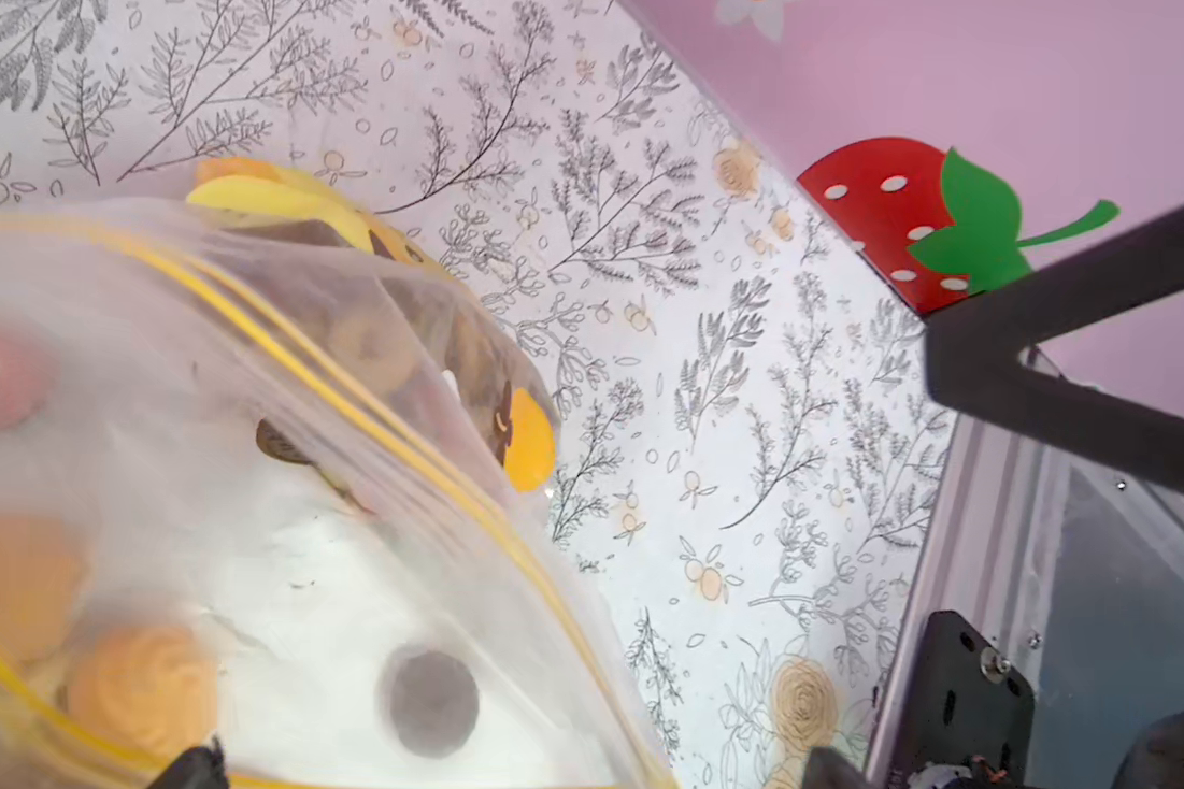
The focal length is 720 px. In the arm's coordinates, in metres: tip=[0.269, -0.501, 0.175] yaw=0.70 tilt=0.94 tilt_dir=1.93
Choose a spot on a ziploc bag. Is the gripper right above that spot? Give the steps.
Ziploc bag: at (239, 545)
Where the gripper would land: (314, 726)
Gap right in the image ≈ -0.029 m
Gap up in the image ≈ 0.049 m
Image right, in the arm's axes = (cos(yaw), sin(yaw)) = (cos(0.70), sin(0.70)) = (0.765, 0.644)
Image up, in the arm's axes = (-sin(yaw), cos(yaw)) = (-0.644, 0.765)
Move = gap right * image right + gap up * image up = -0.029 * (0.765, 0.644) + 0.049 * (-0.644, 0.765) = (-0.054, 0.019) m
Goal = tip + move = (0.269, -0.501) + (-0.054, 0.019) = (0.215, -0.482) m
Length of the move = sqrt((-0.054)^2 + 0.019^2) = 0.057 m
Lined up (within 0.02 m)? 0.057 >= 0.02, so no
